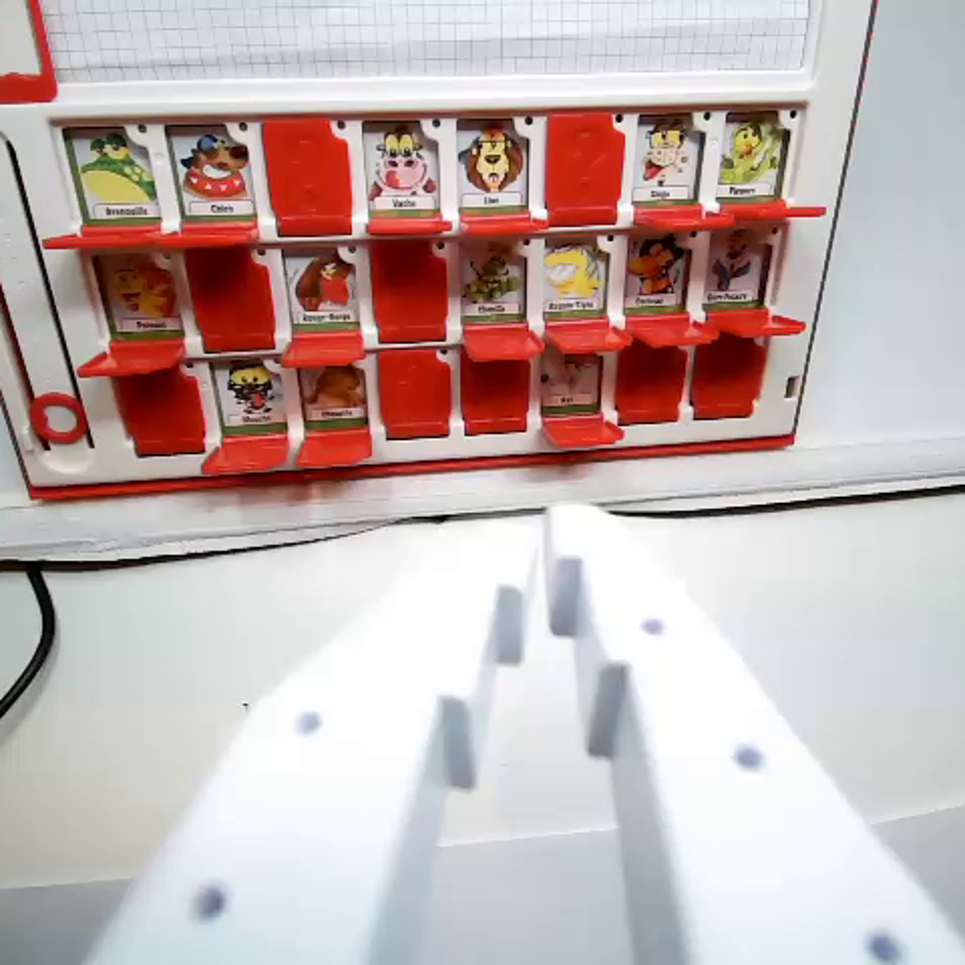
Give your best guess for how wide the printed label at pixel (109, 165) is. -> approx. 0.025m
